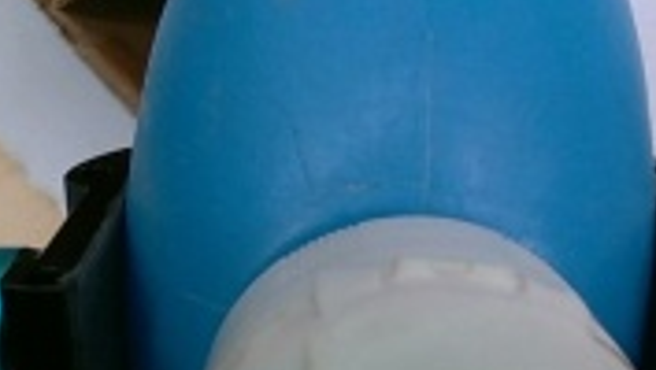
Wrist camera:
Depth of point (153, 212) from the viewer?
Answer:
8.6 cm
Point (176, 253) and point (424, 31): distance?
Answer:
3.4 cm
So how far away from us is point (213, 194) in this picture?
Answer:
8.1 cm
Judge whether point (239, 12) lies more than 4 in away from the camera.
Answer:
No
